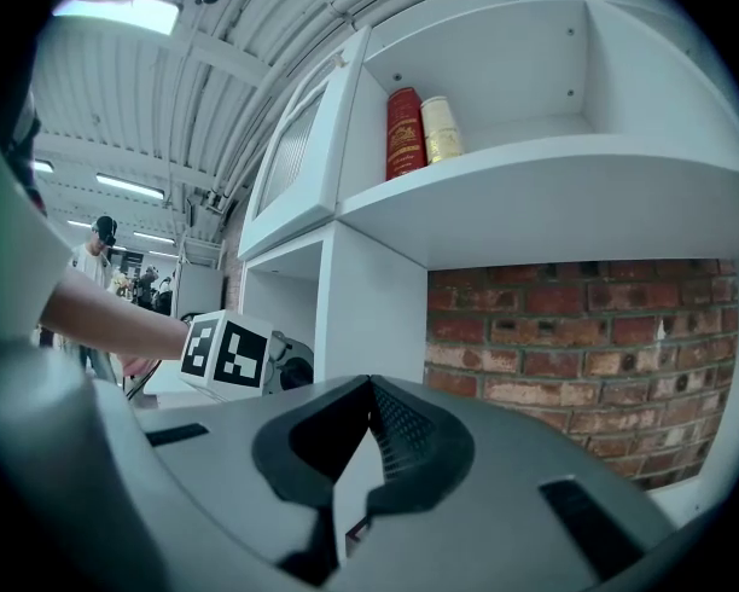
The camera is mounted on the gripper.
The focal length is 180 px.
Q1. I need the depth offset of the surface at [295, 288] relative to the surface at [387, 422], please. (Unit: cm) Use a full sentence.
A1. The offset in depth of the surface at [295, 288] relative to the surface at [387, 422] is 32.3cm.

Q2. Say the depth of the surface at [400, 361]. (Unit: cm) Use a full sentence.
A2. The depth of the surface at [400, 361] is 24.4cm.

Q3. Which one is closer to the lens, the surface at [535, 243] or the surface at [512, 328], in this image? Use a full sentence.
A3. Checking the surface at [535, 243] against the surface at [512, 328], the one with less depth is the surface at [535, 243].

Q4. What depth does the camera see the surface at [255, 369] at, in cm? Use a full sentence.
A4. The camera is separated from the surface at [255, 369] by 15.4cm.

